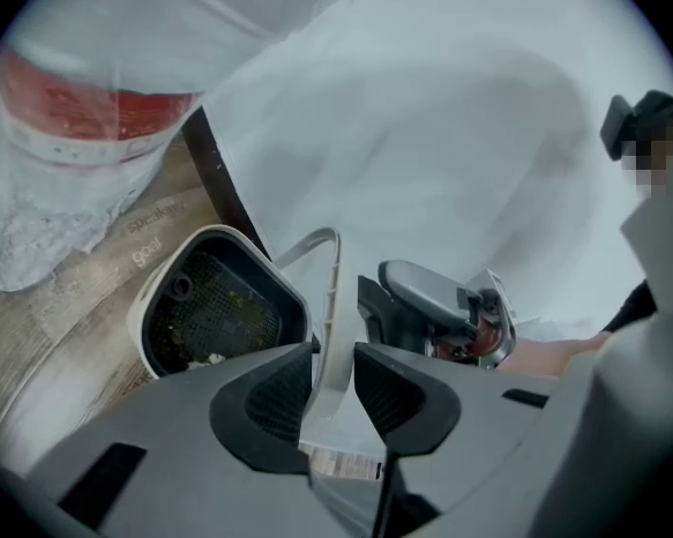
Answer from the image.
How far does point (375, 182) lie from the point of view of this shot? Roughly is fine. Approximately 0.28 meters
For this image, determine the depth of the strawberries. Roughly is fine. No strawberries visible
